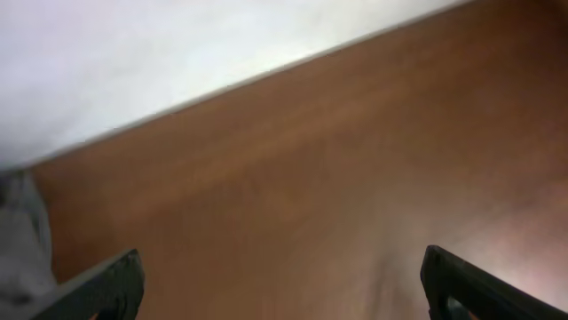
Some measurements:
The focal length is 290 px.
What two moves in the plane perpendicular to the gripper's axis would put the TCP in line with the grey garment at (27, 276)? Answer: 29.1 centimetres left, 18.6 centimetres down
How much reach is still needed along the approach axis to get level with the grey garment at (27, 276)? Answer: 16.0 centimetres
